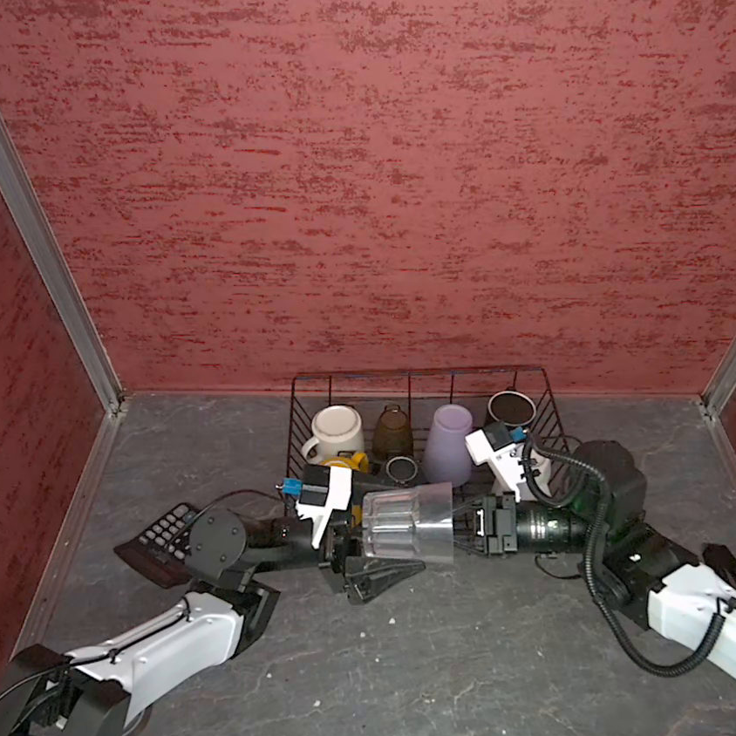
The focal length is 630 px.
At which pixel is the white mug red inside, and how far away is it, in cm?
(336, 430), 104.6 cm
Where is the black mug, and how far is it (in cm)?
(516, 407), 106.4 cm
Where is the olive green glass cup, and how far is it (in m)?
(392, 432), 1.054 m
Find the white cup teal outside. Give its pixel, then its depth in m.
(402, 467), 0.956 m
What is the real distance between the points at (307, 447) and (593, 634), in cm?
53.0
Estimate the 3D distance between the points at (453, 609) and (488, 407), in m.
0.338
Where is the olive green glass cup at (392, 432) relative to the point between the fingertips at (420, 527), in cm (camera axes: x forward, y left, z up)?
39.8, 2.5, 11.4
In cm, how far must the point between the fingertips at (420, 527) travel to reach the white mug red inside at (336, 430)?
42.4
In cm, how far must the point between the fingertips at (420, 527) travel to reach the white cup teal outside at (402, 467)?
30.5
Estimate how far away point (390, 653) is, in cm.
91.2
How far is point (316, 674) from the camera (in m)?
0.890
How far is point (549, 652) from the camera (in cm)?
91.3
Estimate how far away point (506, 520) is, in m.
0.631
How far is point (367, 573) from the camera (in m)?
0.611
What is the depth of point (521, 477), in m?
0.689
